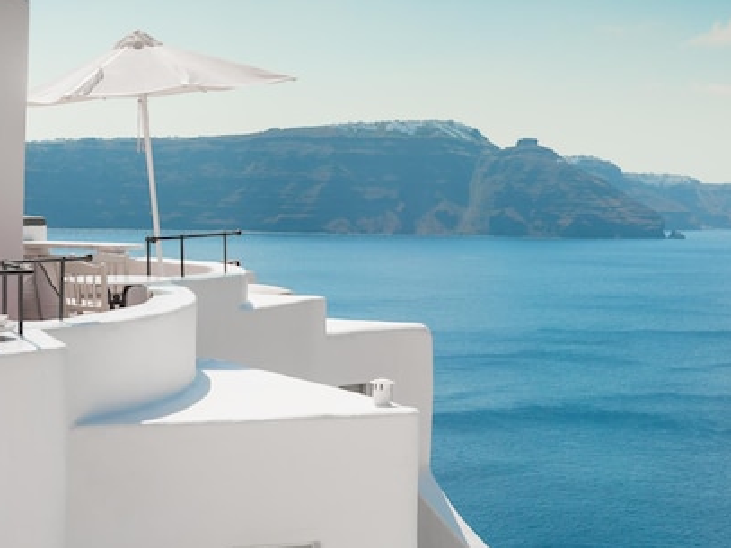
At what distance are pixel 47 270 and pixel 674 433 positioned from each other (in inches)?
2179

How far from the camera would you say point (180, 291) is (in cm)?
1200

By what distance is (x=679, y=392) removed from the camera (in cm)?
7552

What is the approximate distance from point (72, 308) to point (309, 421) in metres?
4.80

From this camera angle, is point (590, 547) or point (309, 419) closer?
point (309, 419)

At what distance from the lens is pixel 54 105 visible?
47.9 ft

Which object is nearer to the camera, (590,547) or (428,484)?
(428,484)

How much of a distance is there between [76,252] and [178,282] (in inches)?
176

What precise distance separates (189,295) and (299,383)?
4.66ft

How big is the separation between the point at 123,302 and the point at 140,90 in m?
3.01

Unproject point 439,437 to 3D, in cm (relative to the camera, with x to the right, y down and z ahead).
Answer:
(392, 868, 6182)

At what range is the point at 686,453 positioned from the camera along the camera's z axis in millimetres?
61186

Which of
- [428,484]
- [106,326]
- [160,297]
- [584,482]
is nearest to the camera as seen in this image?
[106,326]

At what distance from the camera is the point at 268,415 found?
979cm

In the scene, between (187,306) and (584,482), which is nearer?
(187,306)

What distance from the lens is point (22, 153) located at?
14.1 m

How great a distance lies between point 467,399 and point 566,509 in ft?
74.7

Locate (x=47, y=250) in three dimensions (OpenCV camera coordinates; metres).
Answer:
(-4.69, -0.35, 17.31)

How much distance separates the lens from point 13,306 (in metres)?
14.3

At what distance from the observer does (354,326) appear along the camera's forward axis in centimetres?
1803

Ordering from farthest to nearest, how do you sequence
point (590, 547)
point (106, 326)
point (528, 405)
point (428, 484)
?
point (528, 405)
point (590, 547)
point (428, 484)
point (106, 326)

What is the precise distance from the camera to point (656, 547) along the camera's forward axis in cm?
4545

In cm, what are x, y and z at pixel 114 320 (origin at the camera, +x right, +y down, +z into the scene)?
(-210, 39, 978)
